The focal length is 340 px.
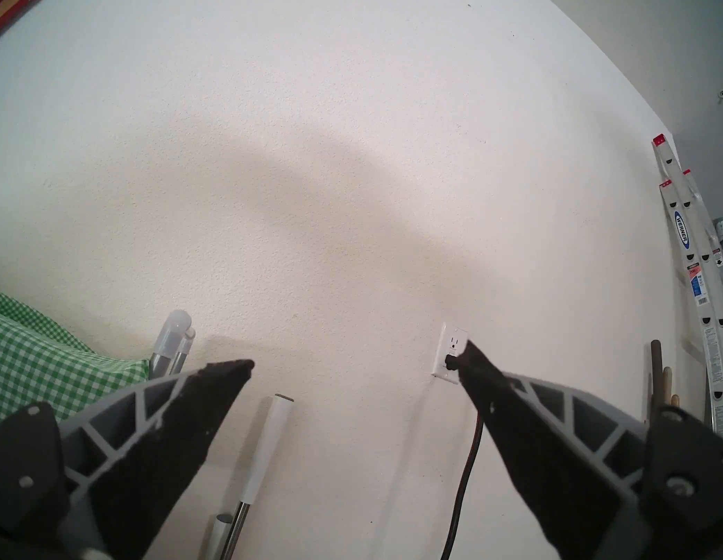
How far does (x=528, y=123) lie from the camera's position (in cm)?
101.6

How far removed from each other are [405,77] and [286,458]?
887 millimetres

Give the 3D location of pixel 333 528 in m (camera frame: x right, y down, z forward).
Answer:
(-0.045, 0.409, 0.515)

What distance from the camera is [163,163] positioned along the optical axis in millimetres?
530

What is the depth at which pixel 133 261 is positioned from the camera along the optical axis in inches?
18.88

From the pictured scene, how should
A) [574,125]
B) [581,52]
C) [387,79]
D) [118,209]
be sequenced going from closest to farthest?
[118,209]
[387,79]
[574,125]
[581,52]

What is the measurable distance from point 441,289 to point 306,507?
47.9cm

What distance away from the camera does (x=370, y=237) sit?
0.669 metres

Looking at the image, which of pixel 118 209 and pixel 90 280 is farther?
pixel 118 209

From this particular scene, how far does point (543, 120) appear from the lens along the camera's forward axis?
106.1 cm

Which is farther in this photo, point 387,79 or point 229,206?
point 387,79

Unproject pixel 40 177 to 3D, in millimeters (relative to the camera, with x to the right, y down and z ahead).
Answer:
(-506, -162, 437)

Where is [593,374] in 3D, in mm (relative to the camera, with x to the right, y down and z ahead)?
(646, 264, 878)

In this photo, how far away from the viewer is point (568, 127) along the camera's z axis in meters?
1.129

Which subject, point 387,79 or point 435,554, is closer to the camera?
point 435,554

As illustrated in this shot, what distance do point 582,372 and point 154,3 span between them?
1.358 meters

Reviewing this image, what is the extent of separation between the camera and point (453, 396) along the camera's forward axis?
0.667 m

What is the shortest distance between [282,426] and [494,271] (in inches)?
22.80

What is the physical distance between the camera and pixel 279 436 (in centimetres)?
49.8

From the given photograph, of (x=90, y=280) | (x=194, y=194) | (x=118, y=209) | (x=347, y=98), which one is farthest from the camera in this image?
(x=347, y=98)

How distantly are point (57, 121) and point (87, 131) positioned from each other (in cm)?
6.1

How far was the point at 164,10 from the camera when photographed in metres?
0.586

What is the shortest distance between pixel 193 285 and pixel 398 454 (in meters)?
0.458
